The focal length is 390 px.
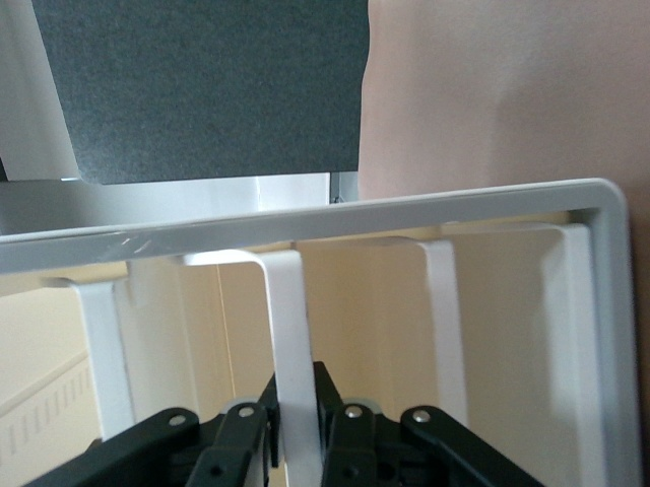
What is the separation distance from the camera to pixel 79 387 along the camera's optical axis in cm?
24.2

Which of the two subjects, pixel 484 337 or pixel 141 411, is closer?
pixel 141 411

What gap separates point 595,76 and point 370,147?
37.7cm

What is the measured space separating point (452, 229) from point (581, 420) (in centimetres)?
10.9

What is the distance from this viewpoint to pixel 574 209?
0.569ft

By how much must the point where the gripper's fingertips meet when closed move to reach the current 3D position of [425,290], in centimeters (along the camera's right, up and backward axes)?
(5.2, 4.4, -0.5)

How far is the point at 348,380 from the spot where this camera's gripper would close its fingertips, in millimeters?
111

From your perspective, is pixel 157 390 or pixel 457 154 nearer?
pixel 157 390

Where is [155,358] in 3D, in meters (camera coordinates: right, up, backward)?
(-0.075, -0.048, -0.171)

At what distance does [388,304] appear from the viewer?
8.56 inches

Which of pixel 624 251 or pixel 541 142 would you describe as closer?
pixel 624 251

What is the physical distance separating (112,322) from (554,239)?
190 mm

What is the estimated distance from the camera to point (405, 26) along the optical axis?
1.333 feet

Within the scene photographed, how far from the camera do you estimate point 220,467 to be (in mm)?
87

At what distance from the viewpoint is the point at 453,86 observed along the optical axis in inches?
12.78

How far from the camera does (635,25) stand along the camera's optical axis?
17.2cm

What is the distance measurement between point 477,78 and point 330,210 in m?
0.212

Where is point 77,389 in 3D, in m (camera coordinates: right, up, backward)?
(-0.154, -0.087, -0.240)

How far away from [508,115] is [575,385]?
171 millimetres

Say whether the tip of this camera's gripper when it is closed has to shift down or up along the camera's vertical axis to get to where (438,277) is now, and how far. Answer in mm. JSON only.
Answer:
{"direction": "up", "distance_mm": 50}

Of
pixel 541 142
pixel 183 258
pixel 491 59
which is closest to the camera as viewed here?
pixel 183 258

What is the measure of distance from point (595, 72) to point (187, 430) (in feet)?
0.769

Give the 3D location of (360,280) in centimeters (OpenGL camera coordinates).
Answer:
(2.0, -2.0, -24.3)

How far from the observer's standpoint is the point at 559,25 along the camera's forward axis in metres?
0.212

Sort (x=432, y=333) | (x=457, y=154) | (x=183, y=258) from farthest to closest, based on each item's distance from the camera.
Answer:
(x=457, y=154), (x=432, y=333), (x=183, y=258)

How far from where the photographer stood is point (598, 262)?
17.4 cm

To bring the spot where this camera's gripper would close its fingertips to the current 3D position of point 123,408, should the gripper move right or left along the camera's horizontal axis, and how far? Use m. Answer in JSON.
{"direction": "left", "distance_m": 0.065}
